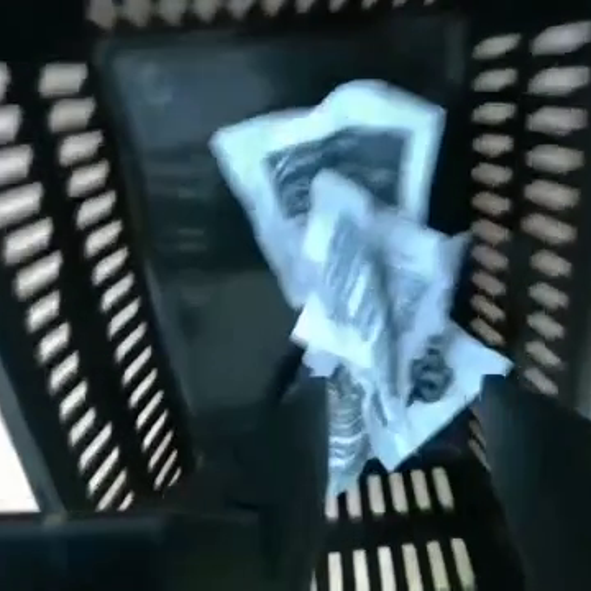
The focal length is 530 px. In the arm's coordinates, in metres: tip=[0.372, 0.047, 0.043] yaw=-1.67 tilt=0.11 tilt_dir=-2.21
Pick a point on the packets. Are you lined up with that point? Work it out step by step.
Packets: pixel (357, 270)
Going straight down, the gripper lands at: (389, 355)
Offset right in the picture ≈ -0.007 m
Offset up in the picture ≈ 0.020 m
Picture right, in the arm's axes = (cos(yaw), sin(yaw)) = (cos(-1.67), sin(-1.67)) = (-0.099, -0.995)
Picture up, in the arm's axes = (-sin(yaw), cos(yaw)) = (0.995, -0.099)
Move = offset right × picture right + offset up × picture up = -0.007 × (-0.099, -0.995) + 0.020 × (0.995, -0.099) = (0.021, 0.005) m
Target = tip + move = (0.372, 0.047) + (0.021, 0.005) = (0.393, 0.052) m
Length of the move = √(0.021² + 0.005²) = 0.022 m
Lined up (within 0.02 m)? 0.022 ≥ 0.02, so no
